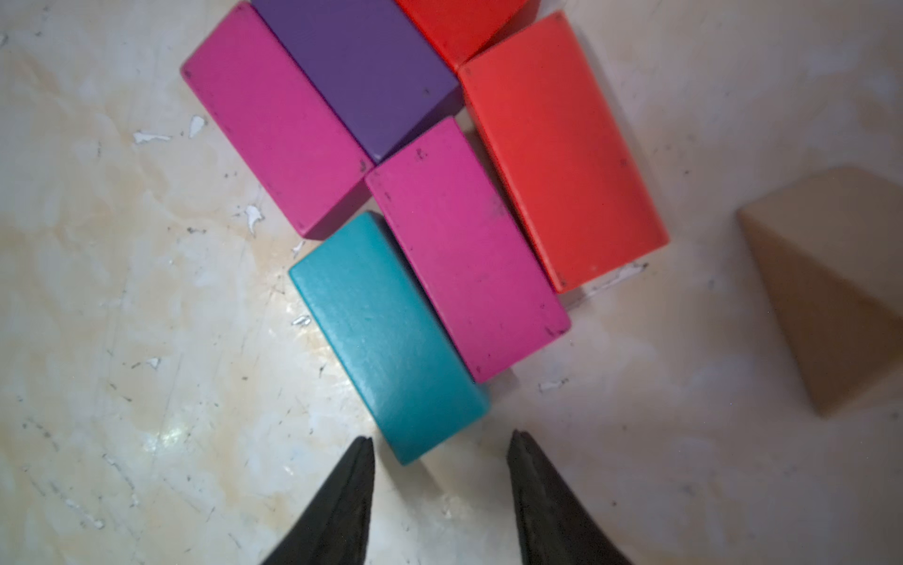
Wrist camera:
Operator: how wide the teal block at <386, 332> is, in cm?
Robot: approximately 2.9 centimeters
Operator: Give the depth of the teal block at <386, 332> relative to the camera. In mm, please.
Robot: approximately 86 millimeters
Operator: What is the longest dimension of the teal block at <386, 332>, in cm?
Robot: approximately 6.0 centimeters
